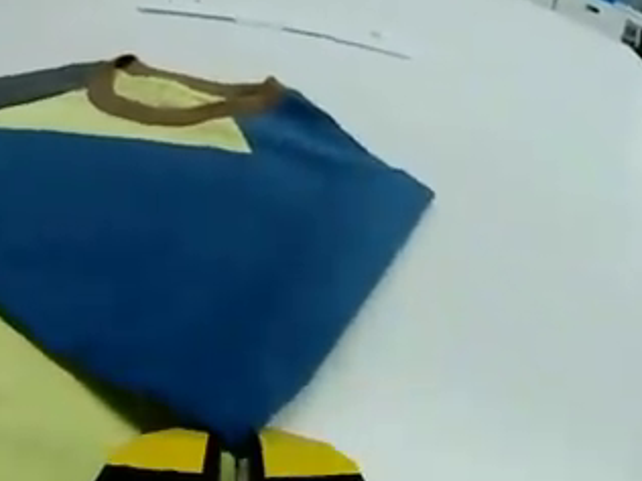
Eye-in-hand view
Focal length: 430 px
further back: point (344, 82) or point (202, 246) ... Point (344, 82).
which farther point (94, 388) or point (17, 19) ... Point (17, 19).
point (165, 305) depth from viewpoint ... 132 mm.
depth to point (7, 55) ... 301 mm.
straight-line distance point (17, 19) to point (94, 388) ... 519 mm.
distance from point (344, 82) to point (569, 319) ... 215 mm.
